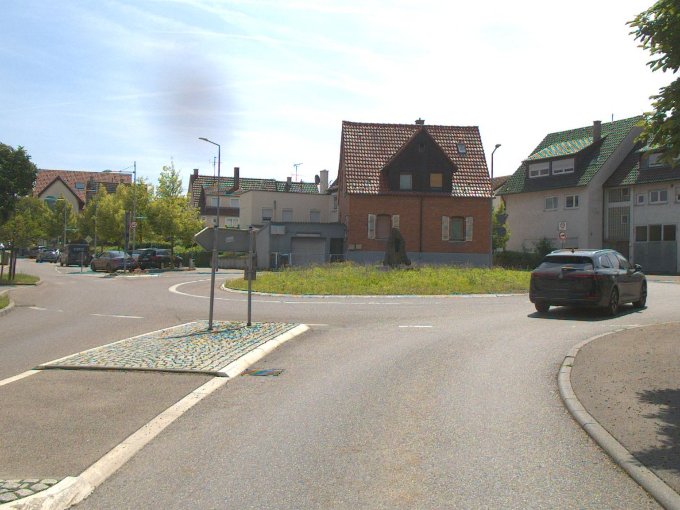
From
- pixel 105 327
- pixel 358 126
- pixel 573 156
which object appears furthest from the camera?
pixel 573 156

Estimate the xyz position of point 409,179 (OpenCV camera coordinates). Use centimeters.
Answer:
(453, -465, 4646)

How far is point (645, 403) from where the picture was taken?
669 centimetres

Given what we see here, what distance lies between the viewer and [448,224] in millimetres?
46372

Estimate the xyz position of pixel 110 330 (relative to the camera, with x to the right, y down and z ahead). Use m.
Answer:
(-4.27, 1.33, 13.24)

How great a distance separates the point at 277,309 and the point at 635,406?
12.3 metres

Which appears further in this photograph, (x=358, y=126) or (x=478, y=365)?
(x=358, y=126)

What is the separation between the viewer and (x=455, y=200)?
46485 mm

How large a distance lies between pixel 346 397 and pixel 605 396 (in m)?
2.53

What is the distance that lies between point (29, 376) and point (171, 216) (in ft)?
141

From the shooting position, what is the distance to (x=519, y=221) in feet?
197

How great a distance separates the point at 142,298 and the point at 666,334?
15646 mm

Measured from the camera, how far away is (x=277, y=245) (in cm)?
4777

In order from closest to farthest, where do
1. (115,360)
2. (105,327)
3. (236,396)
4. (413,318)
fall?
(236,396) → (115,360) → (105,327) → (413,318)

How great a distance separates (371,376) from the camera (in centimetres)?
837

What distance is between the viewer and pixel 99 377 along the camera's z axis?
26.6ft

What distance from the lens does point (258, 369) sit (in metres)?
9.10

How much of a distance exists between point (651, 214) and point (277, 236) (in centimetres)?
2669

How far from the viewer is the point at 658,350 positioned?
370 inches

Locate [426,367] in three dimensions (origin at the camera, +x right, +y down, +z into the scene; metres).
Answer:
(1.07, 1.34, 8.96)

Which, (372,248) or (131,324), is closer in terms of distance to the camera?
(131,324)

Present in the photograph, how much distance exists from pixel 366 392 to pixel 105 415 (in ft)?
8.76
